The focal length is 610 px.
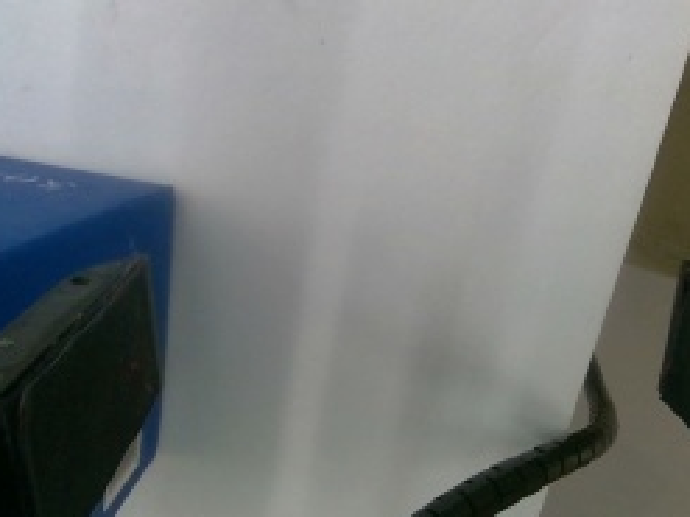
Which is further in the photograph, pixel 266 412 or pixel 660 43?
pixel 266 412

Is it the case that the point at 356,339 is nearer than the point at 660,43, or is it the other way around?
the point at 660,43

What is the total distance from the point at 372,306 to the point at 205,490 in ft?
0.31

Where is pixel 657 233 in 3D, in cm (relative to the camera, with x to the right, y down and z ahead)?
(16.6, -1.3, 31.8)

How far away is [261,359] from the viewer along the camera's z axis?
204mm

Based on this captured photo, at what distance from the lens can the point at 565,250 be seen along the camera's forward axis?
0.611 feet

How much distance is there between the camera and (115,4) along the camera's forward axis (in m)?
0.18

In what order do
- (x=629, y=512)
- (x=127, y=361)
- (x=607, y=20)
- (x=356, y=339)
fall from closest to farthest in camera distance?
1. (x=127, y=361)
2. (x=607, y=20)
3. (x=356, y=339)
4. (x=629, y=512)

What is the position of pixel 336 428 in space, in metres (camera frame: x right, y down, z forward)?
(-0.003, 0.058, 0.209)

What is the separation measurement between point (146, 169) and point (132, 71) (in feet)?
0.10

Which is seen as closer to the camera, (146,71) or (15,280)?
(15,280)

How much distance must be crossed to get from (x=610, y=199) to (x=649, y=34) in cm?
4.8

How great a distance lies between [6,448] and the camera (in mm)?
61

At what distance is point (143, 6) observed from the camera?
17.6 centimetres

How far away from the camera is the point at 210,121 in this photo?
7.24 inches

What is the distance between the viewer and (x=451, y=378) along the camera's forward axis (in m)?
0.20

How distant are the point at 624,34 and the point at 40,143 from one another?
0.18m

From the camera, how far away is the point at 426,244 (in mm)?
189

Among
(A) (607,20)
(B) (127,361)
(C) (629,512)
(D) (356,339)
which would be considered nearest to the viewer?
(B) (127,361)

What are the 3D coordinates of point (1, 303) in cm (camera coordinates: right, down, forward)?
(-5.6, 0.7, 9.8)

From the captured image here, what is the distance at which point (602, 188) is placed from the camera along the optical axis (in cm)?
18.0

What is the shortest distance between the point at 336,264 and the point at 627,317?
2.745 ft

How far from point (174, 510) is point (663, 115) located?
210mm
